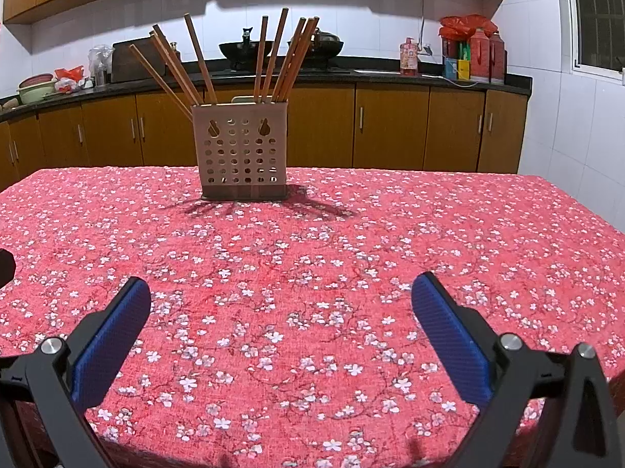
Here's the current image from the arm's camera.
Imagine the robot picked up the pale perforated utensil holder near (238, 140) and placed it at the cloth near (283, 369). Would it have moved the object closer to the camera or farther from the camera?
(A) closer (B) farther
(A)

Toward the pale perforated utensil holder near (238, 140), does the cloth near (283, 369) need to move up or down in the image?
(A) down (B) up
(B)

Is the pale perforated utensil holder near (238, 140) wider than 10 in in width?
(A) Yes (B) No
(B)

